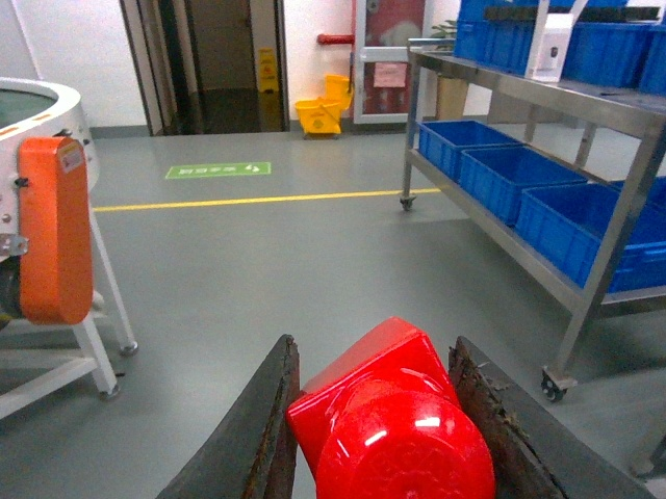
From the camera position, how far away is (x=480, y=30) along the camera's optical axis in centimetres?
180.5

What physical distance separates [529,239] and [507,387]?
4.910 ft

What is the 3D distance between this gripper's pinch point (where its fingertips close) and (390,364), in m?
0.018

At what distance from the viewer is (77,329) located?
1207mm

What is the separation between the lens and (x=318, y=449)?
0.079m

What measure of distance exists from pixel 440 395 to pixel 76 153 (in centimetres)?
117.6

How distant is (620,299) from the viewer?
3.793 ft

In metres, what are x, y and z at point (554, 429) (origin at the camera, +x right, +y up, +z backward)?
(0.034, -0.027, -0.066)

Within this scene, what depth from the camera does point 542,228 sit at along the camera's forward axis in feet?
4.445

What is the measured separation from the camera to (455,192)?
186.3cm

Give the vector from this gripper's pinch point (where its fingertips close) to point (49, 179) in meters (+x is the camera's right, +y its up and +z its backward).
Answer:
(-0.653, 0.205, -0.828)

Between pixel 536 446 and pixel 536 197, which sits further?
pixel 536 197

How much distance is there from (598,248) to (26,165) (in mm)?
1430

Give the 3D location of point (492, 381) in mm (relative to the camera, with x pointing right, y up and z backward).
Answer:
(28, -22, -75)

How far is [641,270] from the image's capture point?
45.65 inches

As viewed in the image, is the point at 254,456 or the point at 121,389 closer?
the point at 254,456

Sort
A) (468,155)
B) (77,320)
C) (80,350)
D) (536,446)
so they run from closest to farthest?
(536,446), (77,320), (80,350), (468,155)

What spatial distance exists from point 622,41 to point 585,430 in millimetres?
1185

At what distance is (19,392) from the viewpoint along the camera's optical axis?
1.156 metres

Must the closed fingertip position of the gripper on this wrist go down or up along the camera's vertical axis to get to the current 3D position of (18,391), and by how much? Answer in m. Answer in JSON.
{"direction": "down", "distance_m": 0.341}

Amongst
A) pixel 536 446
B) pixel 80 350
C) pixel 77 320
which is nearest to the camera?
pixel 536 446

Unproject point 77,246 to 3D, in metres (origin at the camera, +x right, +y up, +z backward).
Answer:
(-0.639, 0.033, -1.021)

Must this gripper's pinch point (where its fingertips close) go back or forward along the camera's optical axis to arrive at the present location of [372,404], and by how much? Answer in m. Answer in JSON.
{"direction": "back", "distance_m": 0.030}

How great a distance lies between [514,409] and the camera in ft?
0.226

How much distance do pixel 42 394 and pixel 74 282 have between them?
422 millimetres

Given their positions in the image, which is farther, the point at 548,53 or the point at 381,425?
the point at 548,53

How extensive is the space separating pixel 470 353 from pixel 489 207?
1693mm
